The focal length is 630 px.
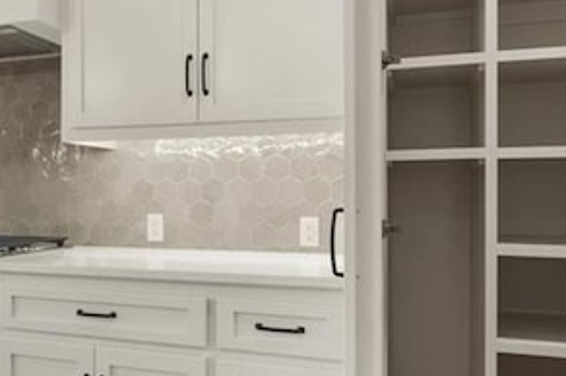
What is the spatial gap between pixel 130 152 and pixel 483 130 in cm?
137

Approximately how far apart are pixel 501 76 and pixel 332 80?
0.94m

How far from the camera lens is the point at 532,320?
2.57 metres

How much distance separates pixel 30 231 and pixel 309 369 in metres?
1.54

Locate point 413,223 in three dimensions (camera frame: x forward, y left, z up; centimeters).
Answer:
(290, -57, -16)

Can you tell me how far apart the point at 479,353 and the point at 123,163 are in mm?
1562

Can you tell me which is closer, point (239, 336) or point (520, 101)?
point (239, 336)

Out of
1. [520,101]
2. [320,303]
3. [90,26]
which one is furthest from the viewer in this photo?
[520,101]

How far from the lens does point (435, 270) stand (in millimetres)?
2874

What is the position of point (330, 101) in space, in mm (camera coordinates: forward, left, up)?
(2001, -141, 270)

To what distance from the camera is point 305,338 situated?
1.79 metres

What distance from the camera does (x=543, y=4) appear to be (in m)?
2.69

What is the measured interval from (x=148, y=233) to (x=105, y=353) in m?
0.72

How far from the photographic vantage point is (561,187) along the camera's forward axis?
2.72 metres

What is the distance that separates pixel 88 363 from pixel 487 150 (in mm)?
1498

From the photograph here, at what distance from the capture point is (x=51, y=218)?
267cm

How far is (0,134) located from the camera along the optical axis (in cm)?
274

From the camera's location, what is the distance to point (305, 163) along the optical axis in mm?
2413

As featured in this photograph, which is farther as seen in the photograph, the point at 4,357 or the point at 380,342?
the point at 4,357

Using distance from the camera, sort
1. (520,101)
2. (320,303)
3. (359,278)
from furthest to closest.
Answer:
(520,101)
(320,303)
(359,278)

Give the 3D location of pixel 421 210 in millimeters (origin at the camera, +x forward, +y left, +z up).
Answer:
(2897, -606, -101)

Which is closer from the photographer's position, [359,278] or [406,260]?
[359,278]

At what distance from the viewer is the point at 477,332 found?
2.41 meters
